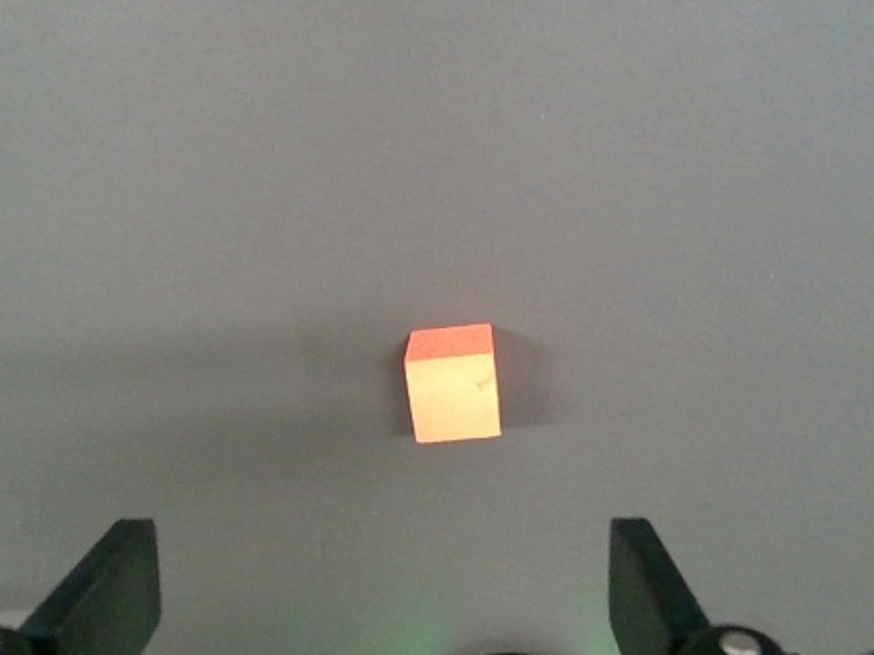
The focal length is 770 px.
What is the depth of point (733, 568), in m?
0.618
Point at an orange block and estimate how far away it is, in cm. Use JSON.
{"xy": [450, 375], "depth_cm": 52.6}
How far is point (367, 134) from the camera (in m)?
0.544
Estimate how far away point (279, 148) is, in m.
0.551
